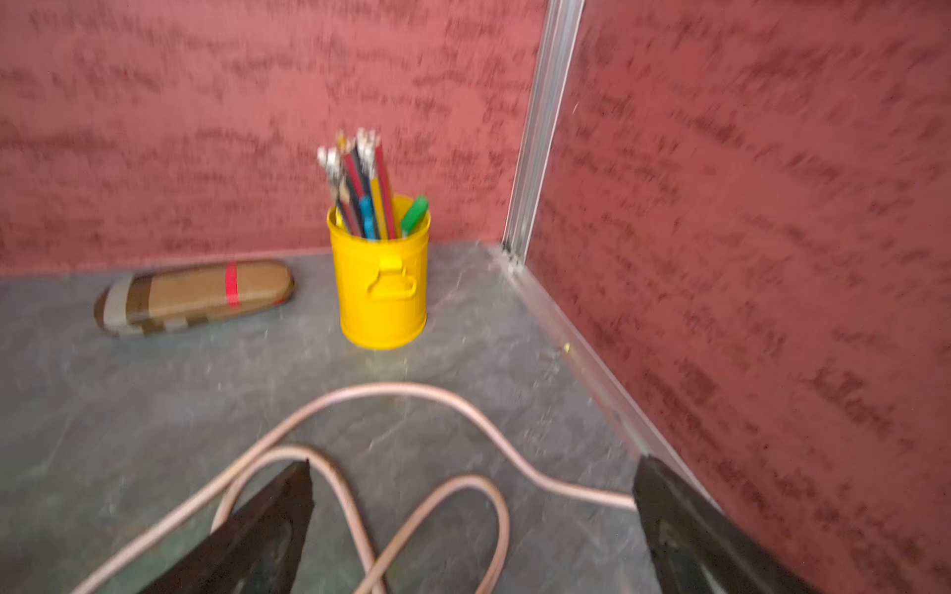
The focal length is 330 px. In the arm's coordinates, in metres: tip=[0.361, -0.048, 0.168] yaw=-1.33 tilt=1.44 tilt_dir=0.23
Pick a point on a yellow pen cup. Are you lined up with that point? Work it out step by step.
Yellow pen cup: pixel (383, 287)
Where the gripper would land, going straight down: below the image
Error right in the image ~ -0.075 m
Error up in the image ~ 0.195 m
Image right, in the arm's axes = (cos(yaw), sin(yaw)) = (cos(-1.33), sin(-1.33)) = (0.238, -0.971)
Image up, in the arm's axes = (-sin(yaw), cos(yaw)) = (0.971, 0.238)
Move = error right * image right + error up * image up = -0.075 * (0.238, -0.971) + 0.195 * (0.971, 0.238) = (0.171, 0.119) m
New position = tip + move = (0.361, -0.048) + (0.171, 0.119) = (0.532, 0.071) m
Length of the move = sqrt(0.171**2 + 0.119**2) = 0.208 m
Lined up (within 0.02 m)? 0.208 >= 0.02, so no
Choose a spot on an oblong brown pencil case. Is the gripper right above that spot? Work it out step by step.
Oblong brown pencil case: pixel (196, 296)
Where the gripper would land, going straight down: below the image
Error right in the image ~ -0.259 m
Error up in the image ~ 0.209 m
Image right, in the arm's axes = (cos(yaw), sin(yaw)) = (cos(-1.33), sin(-1.33)) = (0.238, -0.971)
Image up, in the arm's axes = (-sin(yaw), cos(yaw)) = (0.971, 0.238)
Move = error right * image right + error up * image up = -0.259 * (0.238, -0.971) + 0.209 * (0.971, 0.238) = (0.141, 0.301) m
New position = tip + move = (0.361, -0.048) + (0.141, 0.301) = (0.502, 0.253) m
Length of the move = sqrt(0.141**2 + 0.301**2) = 0.332 m
Lined up (within 0.02 m)? 0.332 >= 0.02, so no
